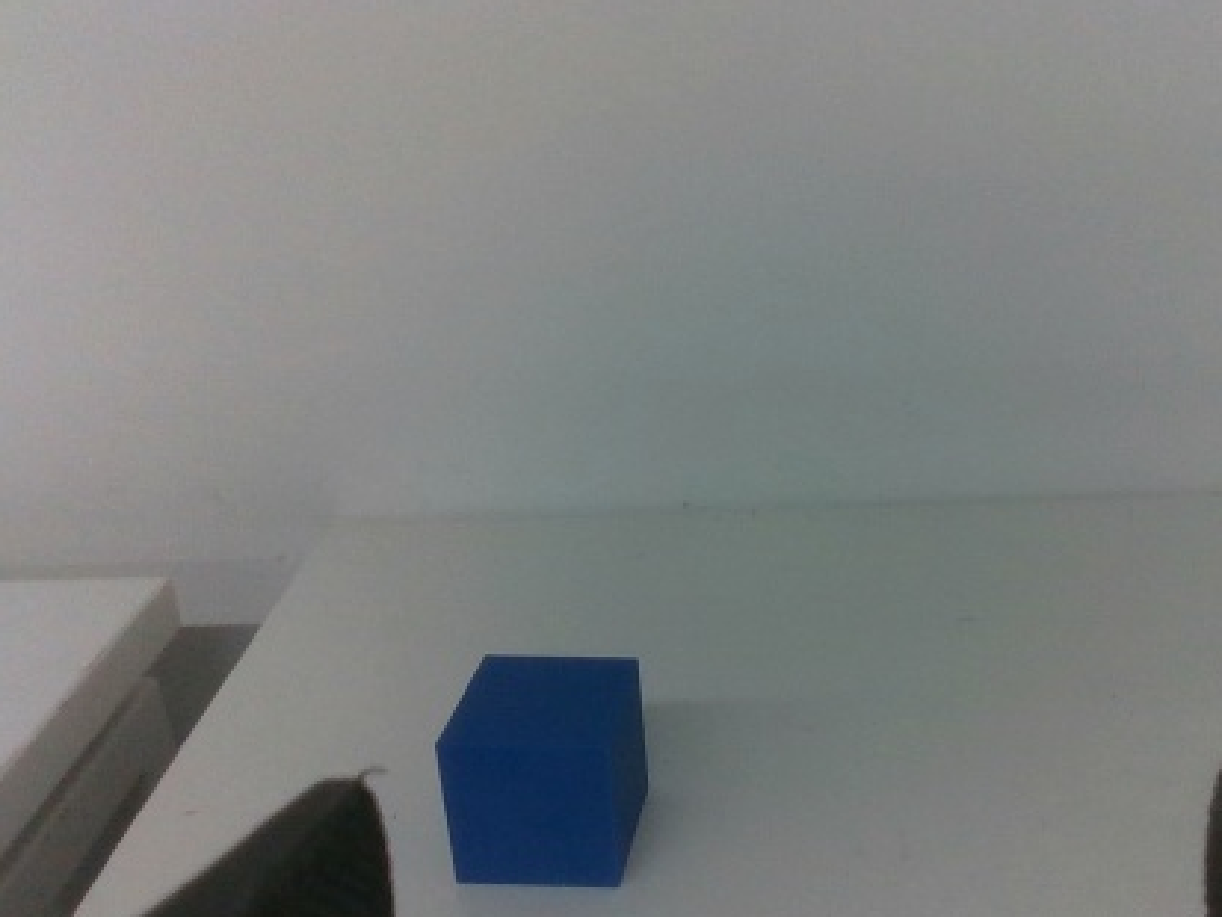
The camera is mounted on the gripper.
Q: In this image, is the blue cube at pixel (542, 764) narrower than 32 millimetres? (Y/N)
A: N
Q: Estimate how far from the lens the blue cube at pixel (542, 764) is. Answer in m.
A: 0.384 metres
